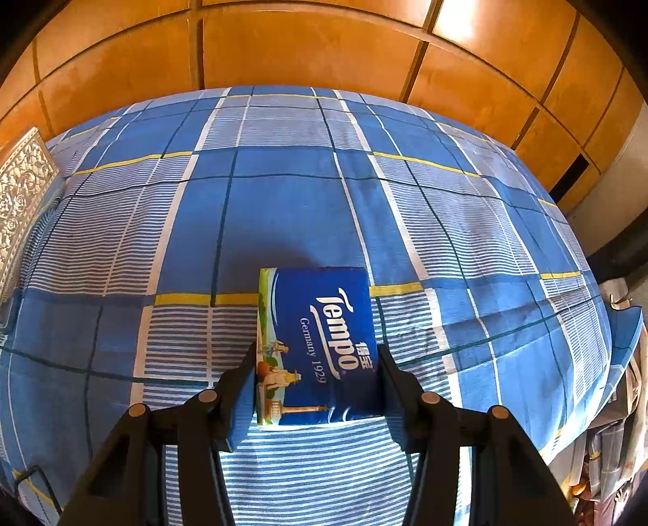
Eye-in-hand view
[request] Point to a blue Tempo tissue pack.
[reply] (x=319, y=336)
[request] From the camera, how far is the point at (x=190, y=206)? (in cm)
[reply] About 16.0 cm
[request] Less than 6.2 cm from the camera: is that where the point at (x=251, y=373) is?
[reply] Nope
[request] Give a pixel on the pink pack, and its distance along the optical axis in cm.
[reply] Not visible
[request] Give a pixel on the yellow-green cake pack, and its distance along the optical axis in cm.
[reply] Yellow-green cake pack not visible
